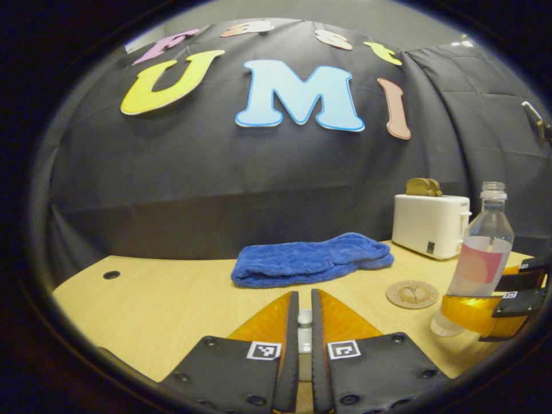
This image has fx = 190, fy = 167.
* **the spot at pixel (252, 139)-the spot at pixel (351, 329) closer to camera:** The spot at pixel (351, 329)
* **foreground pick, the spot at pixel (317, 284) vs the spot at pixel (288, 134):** The spot at pixel (317, 284)
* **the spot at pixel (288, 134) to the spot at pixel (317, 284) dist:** 16 inches
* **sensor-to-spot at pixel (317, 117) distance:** 18 inches
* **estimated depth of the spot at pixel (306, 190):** 19 inches
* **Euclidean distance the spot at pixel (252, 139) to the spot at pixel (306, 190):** 8 inches
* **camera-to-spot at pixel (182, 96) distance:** 16 inches
